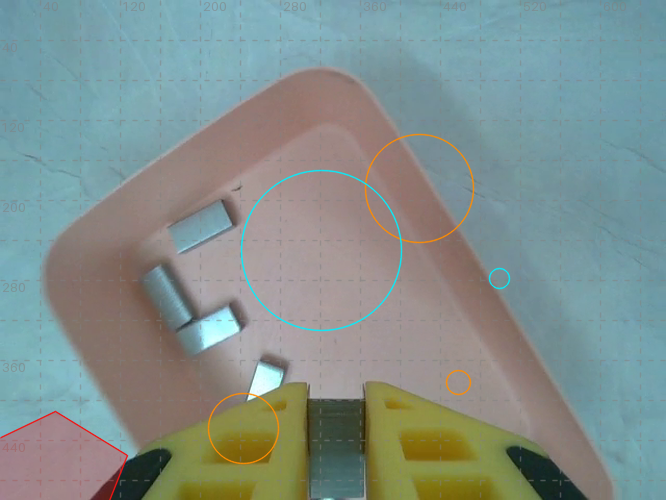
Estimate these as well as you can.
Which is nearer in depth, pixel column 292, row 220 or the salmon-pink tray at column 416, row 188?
the salmon-pink tray at column 416, row 188
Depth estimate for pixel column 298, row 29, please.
170 mm
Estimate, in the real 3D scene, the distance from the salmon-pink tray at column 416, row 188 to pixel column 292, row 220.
57 mm
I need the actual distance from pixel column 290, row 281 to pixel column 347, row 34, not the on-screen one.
106 mm
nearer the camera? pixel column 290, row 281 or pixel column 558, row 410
pixel column 558, row 410
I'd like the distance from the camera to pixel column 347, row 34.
169 mm
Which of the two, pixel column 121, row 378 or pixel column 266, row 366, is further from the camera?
pixel column 266, row 366
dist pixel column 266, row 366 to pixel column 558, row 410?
110 mm
